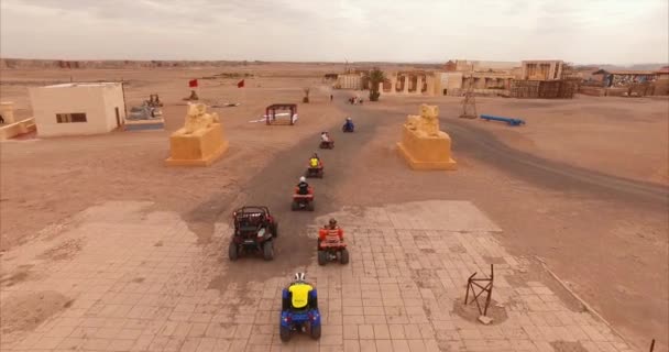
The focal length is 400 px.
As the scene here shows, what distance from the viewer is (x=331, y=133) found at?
26750mm

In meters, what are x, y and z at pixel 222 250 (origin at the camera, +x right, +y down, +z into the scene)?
(-2.89, 1.92, 10.24)

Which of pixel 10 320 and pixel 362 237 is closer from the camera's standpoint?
pixel 10 320

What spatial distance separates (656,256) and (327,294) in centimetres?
887

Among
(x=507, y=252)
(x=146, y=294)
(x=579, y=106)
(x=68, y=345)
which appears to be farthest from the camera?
(x=579, y=106)

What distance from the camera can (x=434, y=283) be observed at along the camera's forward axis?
28.9 ft

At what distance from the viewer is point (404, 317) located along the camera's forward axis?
762cm

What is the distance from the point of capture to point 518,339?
23.2 feet

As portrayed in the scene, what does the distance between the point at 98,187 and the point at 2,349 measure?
9.26m

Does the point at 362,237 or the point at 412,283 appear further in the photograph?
the point at 362,237

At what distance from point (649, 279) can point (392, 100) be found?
4014 centimetres

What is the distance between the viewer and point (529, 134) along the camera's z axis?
1064 inches

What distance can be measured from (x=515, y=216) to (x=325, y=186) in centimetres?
688

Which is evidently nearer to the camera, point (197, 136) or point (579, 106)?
point (197, 136)

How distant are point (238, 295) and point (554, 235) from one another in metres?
8.94

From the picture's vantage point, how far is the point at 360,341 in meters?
6.95

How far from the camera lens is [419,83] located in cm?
5475

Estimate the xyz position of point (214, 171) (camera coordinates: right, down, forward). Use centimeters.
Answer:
(-524, -22, 1725)

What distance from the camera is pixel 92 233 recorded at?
11.2 m

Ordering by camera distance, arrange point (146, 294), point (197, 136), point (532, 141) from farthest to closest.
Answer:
point (532, 141)
point (197, 136)
point (146, 294)

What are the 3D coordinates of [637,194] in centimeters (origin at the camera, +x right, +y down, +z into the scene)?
(1172, 70, 1533)

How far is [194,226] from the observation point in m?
11.7

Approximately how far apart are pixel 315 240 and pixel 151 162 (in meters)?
11.3
